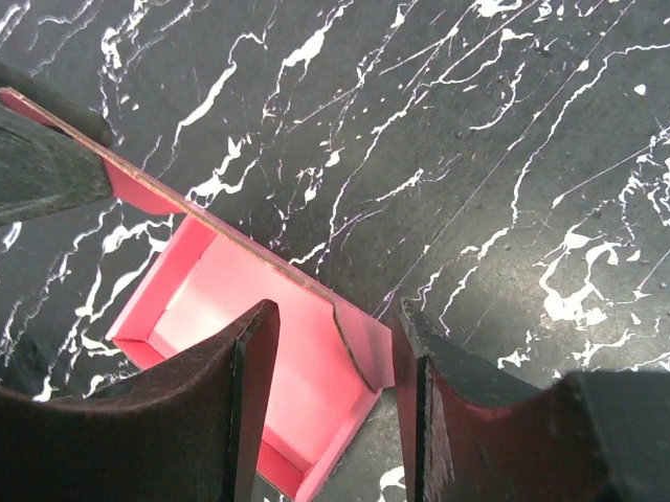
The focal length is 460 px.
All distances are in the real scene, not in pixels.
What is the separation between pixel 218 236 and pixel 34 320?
144 mm

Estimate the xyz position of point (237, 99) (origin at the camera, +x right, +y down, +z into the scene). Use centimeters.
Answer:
(-5.7, -8.9, 26.9)

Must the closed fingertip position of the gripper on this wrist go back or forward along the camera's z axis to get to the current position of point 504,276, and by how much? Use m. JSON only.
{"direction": "forward", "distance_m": 0.055}

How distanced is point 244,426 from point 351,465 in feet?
0.416

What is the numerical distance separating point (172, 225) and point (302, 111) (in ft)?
0.331

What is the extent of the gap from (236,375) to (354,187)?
5.92 inches

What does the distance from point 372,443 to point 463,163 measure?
0.463 feet

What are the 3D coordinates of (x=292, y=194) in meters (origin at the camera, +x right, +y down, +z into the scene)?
(-0.023, -0.031, 0.247)

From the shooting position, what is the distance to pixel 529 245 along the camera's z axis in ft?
0.663

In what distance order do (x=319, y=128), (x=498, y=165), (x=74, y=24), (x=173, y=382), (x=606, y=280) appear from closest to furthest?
(x=173, y=382)
(x=606, y=280)
(x=498, y=165)
(x=319, y=128)
(x=74, y=24)

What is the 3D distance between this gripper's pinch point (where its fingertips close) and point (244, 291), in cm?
10.8

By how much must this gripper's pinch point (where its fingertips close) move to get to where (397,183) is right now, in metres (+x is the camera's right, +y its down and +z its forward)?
(0.032, -0.053, 0.079)

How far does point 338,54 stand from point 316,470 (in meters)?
0.210

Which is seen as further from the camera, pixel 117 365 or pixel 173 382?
pixel 117 365

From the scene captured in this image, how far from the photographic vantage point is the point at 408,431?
0.115m

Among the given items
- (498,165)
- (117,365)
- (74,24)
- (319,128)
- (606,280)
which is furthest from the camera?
(74,24)

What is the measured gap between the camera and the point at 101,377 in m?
0.273

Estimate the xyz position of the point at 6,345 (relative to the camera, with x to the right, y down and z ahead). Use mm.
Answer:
(-214, 62, 303)

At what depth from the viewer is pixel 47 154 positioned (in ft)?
0.387

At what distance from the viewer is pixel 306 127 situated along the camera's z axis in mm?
250

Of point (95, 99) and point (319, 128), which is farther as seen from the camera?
point (95, 99)

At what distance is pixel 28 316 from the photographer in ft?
0.984

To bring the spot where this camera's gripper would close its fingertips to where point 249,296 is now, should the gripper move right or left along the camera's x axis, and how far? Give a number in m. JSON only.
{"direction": "left", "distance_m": 0.044}

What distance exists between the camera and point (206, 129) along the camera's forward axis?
0.273 metres

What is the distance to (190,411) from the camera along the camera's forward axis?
73 mm

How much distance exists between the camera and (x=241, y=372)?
10.4 cm

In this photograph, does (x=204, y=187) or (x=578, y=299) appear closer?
(x=578, y=299)
